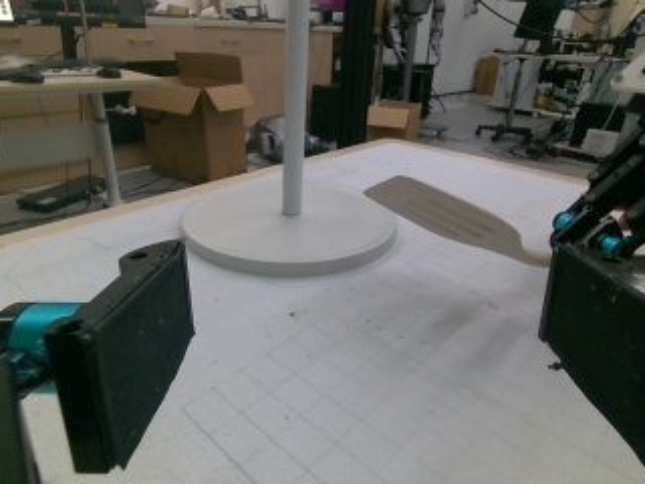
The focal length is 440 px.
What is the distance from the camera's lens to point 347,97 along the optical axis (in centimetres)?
150.2

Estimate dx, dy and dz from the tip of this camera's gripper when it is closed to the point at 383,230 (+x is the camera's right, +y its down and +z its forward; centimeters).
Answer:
(4.7, -1.8, 29.3)

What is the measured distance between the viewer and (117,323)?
6.6cm

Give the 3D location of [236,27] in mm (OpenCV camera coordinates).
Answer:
(-540, -1352, 2741)

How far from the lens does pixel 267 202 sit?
45.6cm

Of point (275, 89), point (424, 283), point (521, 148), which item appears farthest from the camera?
point (521, 148)

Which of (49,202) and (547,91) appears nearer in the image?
(49,202)

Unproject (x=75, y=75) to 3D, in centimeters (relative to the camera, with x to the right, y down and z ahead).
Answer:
(-82.4, -55.5, 144.8)

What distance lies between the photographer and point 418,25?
3.383m

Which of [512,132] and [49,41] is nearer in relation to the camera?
[49,41]

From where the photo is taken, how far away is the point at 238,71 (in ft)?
7.469

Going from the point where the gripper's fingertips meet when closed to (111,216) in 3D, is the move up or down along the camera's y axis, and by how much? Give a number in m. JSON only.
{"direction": "up", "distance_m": 0.033}

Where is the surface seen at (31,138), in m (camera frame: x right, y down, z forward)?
(-1.149, -0.410, 1.712)

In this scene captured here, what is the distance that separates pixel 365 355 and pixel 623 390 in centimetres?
20.1

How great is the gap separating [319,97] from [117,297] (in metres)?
3.262

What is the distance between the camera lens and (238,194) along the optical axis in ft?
1.551

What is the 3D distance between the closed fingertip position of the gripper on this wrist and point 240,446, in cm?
13.7

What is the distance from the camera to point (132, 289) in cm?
7.2

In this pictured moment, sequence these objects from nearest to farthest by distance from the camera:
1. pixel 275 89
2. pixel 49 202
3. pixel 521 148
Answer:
pixel 49 202 → pixel 275 89 → pixel 521 148

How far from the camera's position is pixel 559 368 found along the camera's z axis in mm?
260

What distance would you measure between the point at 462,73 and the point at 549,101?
1.046 metres

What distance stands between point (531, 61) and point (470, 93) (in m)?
1.693

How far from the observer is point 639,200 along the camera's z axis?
290 millimetres

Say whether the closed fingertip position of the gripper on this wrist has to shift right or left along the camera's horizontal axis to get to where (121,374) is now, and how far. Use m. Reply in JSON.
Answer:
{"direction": "left", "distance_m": 0.040}

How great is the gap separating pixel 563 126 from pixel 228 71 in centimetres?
266.5

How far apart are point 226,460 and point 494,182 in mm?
509

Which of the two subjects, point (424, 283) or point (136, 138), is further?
point (136, 138)
